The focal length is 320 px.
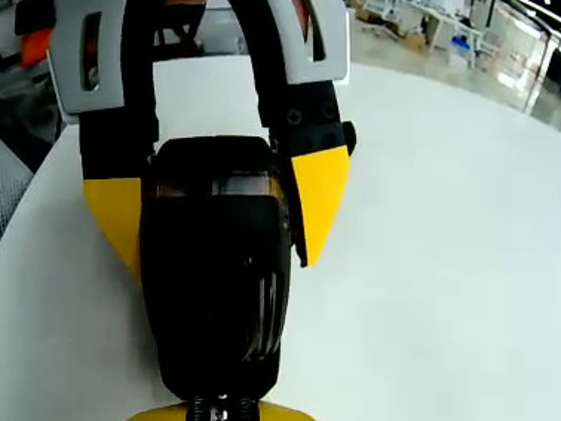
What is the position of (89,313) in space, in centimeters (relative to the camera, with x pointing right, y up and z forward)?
(-9.4, -5.0, 12.9)

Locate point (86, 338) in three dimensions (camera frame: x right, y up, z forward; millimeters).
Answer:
(-91, -61, 120)

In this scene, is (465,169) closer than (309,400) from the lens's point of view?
No

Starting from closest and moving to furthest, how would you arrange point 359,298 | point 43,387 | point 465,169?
point 43,387
point 359,298
point 465,169

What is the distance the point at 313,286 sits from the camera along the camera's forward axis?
0.17 m

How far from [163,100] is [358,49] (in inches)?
119.97

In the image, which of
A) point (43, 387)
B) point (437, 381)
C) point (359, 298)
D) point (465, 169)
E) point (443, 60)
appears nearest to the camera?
point (43, 387)

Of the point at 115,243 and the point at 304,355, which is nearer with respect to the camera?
the point at 115,243

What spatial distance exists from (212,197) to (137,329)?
8.7 cm

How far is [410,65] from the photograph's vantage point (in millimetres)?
2732

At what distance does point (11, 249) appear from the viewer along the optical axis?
14.7 cm

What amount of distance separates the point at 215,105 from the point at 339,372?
0.28 m

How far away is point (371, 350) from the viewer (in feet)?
0.46

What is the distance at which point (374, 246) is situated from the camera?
0.19 meters

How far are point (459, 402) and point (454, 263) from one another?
0.09m

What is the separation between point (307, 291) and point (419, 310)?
0.216 ft

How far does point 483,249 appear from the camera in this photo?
0.653 feet

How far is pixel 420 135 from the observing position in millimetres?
308

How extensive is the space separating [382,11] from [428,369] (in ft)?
14.97

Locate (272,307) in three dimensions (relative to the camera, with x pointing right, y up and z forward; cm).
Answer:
(-0.2, -2.9, 9.0)

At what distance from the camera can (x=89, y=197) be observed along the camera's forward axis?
0.312 ft

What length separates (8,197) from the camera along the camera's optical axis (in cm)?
19.7
